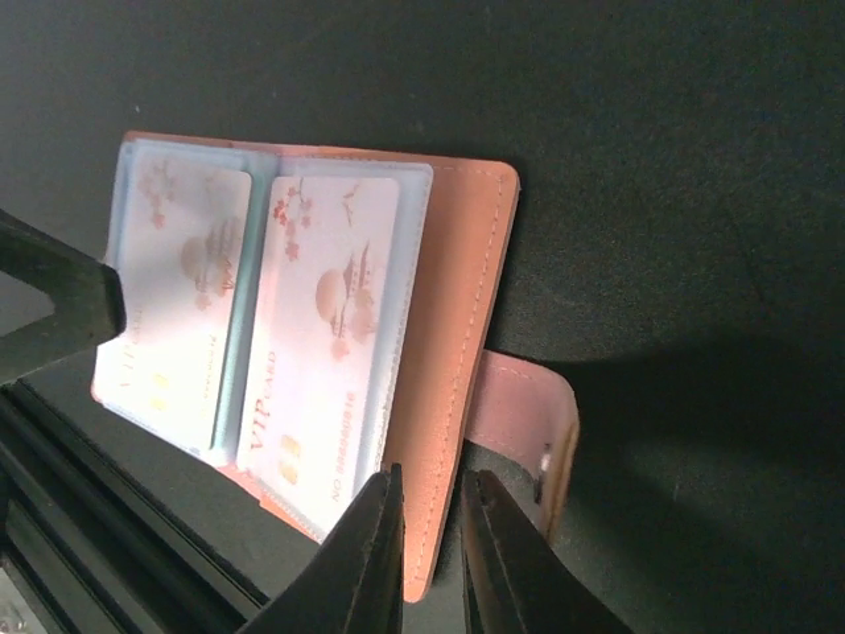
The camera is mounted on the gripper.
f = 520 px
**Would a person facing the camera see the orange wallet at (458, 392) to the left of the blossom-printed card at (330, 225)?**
Yes.

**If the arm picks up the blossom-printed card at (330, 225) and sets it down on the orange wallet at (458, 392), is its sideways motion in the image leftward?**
No.

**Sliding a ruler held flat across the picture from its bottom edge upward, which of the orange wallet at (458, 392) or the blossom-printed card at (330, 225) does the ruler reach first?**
The orange wallet.

